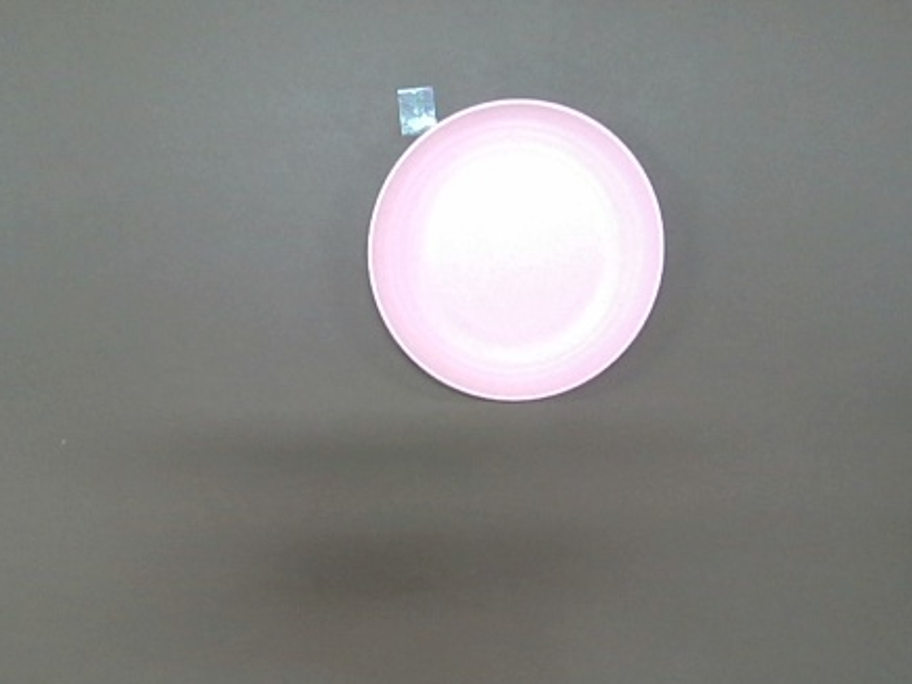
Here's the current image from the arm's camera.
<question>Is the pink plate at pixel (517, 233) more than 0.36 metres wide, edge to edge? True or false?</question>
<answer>False.</answer>
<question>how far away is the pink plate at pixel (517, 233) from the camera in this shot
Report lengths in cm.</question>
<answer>Roughly 56 centimetres.</answer>
